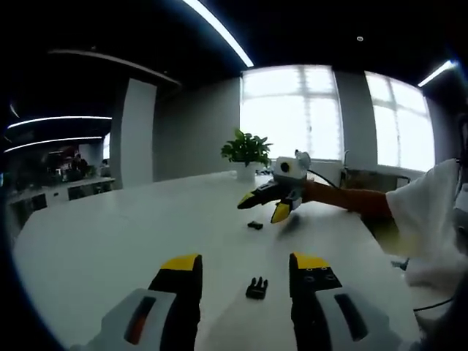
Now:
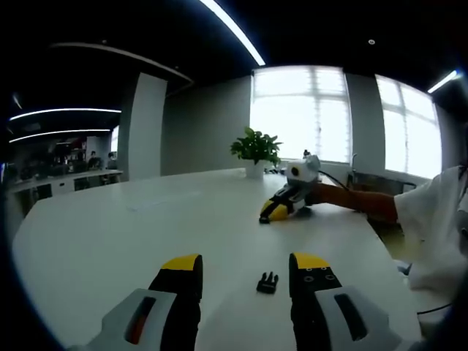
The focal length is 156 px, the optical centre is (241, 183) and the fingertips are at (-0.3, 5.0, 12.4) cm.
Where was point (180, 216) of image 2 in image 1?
[172, 221]
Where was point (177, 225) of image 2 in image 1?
[169, 231]
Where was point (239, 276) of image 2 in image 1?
[230, 280]
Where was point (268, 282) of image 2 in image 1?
[257, 287]
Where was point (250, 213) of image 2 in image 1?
[241, 216]
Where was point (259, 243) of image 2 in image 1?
[251, 246]
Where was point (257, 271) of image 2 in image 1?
[248, 275]
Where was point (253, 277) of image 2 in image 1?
[242, 283]
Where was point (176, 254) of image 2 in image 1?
[174, 254]
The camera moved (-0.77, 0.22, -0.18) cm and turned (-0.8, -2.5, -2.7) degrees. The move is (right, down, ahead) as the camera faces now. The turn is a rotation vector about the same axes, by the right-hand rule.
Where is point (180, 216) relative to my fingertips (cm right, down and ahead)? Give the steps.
Match in image 1: (172, 221)
Lens distortion: small
Without the rotation = (172, 221) rotated by (0.8, 2.5, 2.7) degrees = (179, 215)
Shift in x = 179 - 180 = -1 px, too small to triangulate
Depth by eye: about 33.8 cm
Right of the camera: about -14.0 cm
Down from the camera: about 7.5 cm
Offset = (right, down, depth) - fingertips = (-14.0, 7.5, 33.8) - (-0.3, 5.0, 12.4) = (-13.7, 2.5, 21.4) cm
If I closed now, would that point be between the fingertips? no
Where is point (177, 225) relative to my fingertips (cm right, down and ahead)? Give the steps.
Match in image 1: (169, 231)
Lens distortion: too large to triangulate
Depth by eye: about 28.9 cm
Right of the camera: about -12.9 cm
Down from the camera: about 8.4 cm
Offset = (right, down, depth) - fingertips = (-12.9, 8.4, 28.9) - (-0.3, 5.0, 12.4) = (-12.6, 3.4, 16.5) cm
If I closed now, would that point be between the fingertips? no
